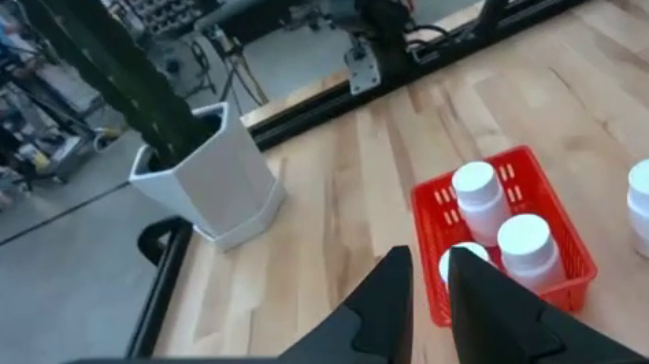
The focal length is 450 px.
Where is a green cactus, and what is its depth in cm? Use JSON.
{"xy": [71, 19], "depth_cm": 42.7}
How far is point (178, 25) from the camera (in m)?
4.458
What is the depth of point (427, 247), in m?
0.366
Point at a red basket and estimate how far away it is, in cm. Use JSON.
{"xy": [442, 231], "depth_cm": 42.9}
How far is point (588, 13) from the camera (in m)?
0.611
